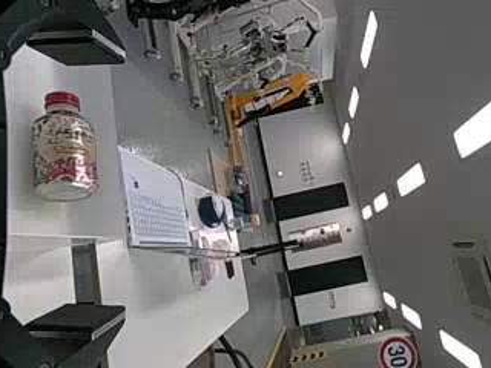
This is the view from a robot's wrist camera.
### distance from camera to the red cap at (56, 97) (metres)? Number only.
0.410

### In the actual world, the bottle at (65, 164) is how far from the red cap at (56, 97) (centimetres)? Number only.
9.6

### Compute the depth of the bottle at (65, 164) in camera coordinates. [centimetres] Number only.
38.0

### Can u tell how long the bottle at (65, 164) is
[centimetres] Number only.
13.6

